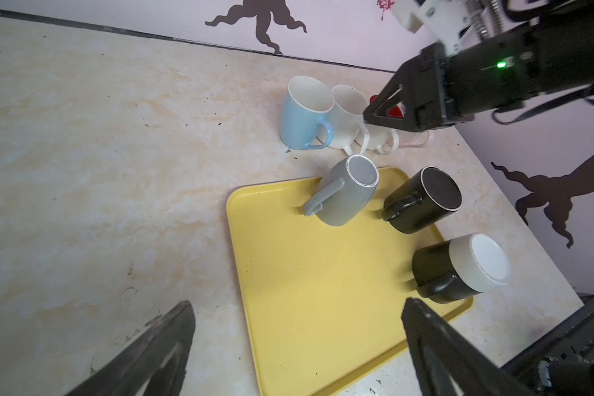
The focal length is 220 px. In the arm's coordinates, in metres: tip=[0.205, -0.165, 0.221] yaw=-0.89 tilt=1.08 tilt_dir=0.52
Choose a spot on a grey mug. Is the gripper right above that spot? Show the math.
Grey mug: at (346, 187)
Where the gripper would land: (248, 335)
Offset right in the picture ≈ 0.106 m
Offset up in the picture ≈ 0.161 m
Picture right, in the arm's axes = (cos(yaw), sin(yaw)) = (cos(-0.89), sin(-0.89)) = (0.629, -0.777)
Picture up, in the arm's axes = (-sin(yaw), cos(yaw)) = (0.777, 0.629)
Move = offset right * picture right + offset up * picture up = 0.106 * (0.629, -0.777) + 0.161 * (0.777, 0.629) = (0.192, 0.019) m
New position = tip + move = (0.205, -0.165) + (0.192, 0.019) = (0.397, -0.146) m
Length of the move = sqrt(0.192^2 + 0.019^2) = 0.193 m
Lined up (within 0.02 m)? 0.193 >= 0.02, so no
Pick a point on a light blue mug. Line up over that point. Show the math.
Light blue mug: at (306, 91)
Where the gripper would land: (248, 335)
Offset right in the picture ≈ 0.054 m
Offset up in the picture ≈ 0.349 m
Picture right, in the arm's axes = (cos(yaw), sin(yaw)) = (cos(-0.89), sin(-0.89)) = (0.629, -0.777)
Picture up, in the arm's axes = (-sin(yaw), cos(yaw)) = (0.777, 0.629)
Move = offset right * picture right + offset up * picture up = 0.054 * (0.629, -0.777) + 0.349 * (0.777, 0.629) = (0.305, 0.178) m
New position = tip + move = (0.205, -0.165) + (0.305, 0.178) = (0.510, 0.013) m
Length of the move = sqrt(0.305^2 + 0.178^2) = 0.353 m
Lined up to begin with (within 0.02 m)? 0.353 >= 0.02, so no
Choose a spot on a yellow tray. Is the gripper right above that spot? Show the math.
Yellow tray: at (326, 279)
Where the gripper would land: (248, 335)
Offset right in the picture ≈ 0.106 m
Offset up in the picture ≈ 0.067 m
Picture right, in the arm's axes = (cos(yaw), sin(yaw)) = (cos(-0.89), sin(-0.89)) = (0.629, -0.777)
Picture up, in the arm's axes = (-sin(yaw), cos(yaw)) = (0.777, 0.629)
Move = offset right * picture right + offset up * picture up = 0.106 * (0.629, -0.777) + 0.067 * (0.777, 0.629) = (0.119, -0.040) m
New position = tip + move = (0.205, -0.165) + (0.119, -0.040) = (0.324, -0.205) m
Length of the move = sqrt(0.119^2 + (-0.040)^2) = 0.126 m
Lined up (within 0.02 m)? 0.126 >= 0.02, so no
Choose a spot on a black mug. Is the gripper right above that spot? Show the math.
Black mug: at (427, 198)
Where the gripper would land: (248, 335)
Offset right in the picture ≈ 0.244 m
Offset up in the picture ≈ 0.168 m
Picture right, in the arm's axes = (cos(yaw), sin(yaw)) = (cos(-0.89), sin(-0.89)) = (0.629, -0.777)
Picture up, in the arm's axes = (-sin(yaw), cos(yaw)) = (0.777, 0.629)
Move = offset right * picture right + offset up * picture up = 0.244 * (0.629, -0.777) + 0.168 * (0.777, 0.629) = (0.284, -0.084) m
New position = tip + move = (0.205, -0.165) + (0.284, -0.084) = (0.489, -0.249) m
Length of the move = sqrt(0.284^2 + (-0.084)^2) = 0.296 m
Lined up (within 0.02 m)? 0.296 >= 0.02, so no
